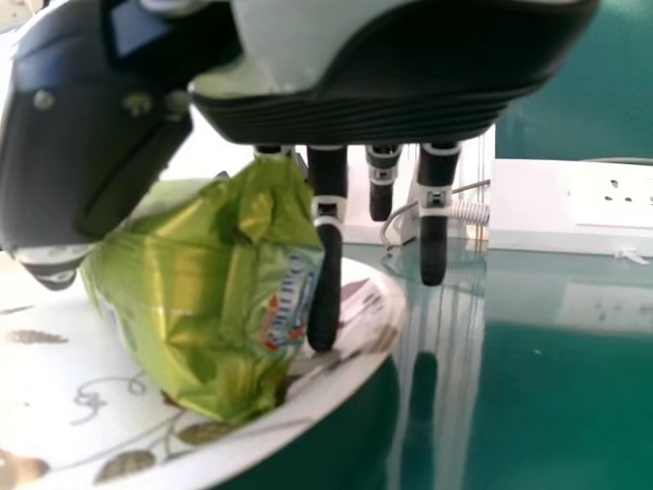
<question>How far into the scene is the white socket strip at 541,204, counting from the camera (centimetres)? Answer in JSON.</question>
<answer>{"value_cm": 39.7}</answer>
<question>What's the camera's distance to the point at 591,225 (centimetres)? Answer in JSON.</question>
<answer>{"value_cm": 36.0}</answer>
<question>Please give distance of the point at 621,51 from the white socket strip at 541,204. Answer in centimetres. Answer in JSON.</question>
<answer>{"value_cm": 26.1}</answer>
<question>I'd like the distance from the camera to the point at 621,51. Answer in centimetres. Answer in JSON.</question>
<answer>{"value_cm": 39.6}</answer>
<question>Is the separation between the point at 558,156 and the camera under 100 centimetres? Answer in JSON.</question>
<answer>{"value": true}</answer>
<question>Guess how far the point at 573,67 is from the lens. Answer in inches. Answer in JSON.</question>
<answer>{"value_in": 17.0}</answer>
